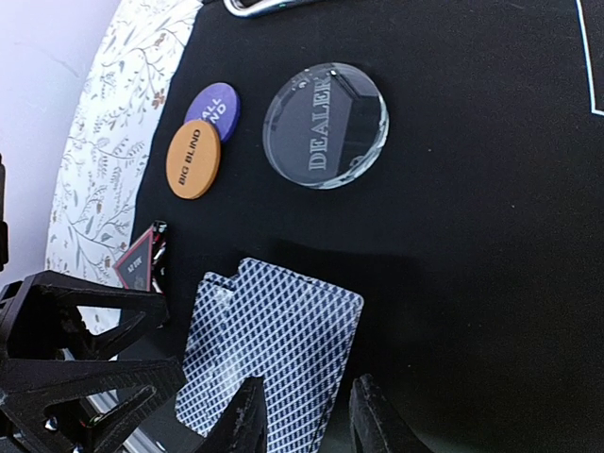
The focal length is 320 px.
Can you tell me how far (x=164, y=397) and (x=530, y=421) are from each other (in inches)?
6.00

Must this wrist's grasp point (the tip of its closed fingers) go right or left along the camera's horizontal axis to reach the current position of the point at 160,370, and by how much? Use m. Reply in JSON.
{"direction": "left", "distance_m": 0.061}

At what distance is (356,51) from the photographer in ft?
0.47

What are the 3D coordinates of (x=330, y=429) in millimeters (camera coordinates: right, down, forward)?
(12, 93, 125)

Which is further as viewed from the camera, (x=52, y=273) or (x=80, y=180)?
(x=80, y=180)

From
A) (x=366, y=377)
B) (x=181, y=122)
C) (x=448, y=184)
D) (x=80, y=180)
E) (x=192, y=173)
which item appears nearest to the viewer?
(x=366, y=377)

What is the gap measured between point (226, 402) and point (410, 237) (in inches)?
4.21

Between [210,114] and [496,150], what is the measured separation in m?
0.15

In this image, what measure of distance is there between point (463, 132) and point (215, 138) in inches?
5.05

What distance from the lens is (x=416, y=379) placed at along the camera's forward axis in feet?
0.37

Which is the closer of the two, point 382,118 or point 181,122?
point 382,118

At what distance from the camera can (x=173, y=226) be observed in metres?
0.19

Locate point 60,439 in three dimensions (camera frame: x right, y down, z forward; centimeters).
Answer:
(-10.5, 9.3, 8.9)

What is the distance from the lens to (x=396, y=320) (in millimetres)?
120

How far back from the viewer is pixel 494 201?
10.6 centimetres

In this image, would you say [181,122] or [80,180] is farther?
[80,180]

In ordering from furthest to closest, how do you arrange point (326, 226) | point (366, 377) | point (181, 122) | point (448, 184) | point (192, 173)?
point (181, 122), point (192, 173), point (326, 226), point (448, 184), point (366, 377)

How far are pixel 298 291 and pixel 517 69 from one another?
0.421 feet

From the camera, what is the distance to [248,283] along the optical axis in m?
0.13

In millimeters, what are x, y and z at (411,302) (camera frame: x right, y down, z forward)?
(41, 30, 118)

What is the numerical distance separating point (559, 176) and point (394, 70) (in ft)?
0.28

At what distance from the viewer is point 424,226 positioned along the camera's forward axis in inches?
4.68

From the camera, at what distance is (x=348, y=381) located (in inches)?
4.93

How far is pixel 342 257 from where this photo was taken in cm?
13.5

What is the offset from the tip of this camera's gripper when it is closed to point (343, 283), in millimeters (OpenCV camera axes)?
(15, -28, 39)

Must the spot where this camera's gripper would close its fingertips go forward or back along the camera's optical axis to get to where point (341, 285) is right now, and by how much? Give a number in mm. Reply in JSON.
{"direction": "forward", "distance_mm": 40}

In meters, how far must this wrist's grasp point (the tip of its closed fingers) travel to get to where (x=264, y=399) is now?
0.01
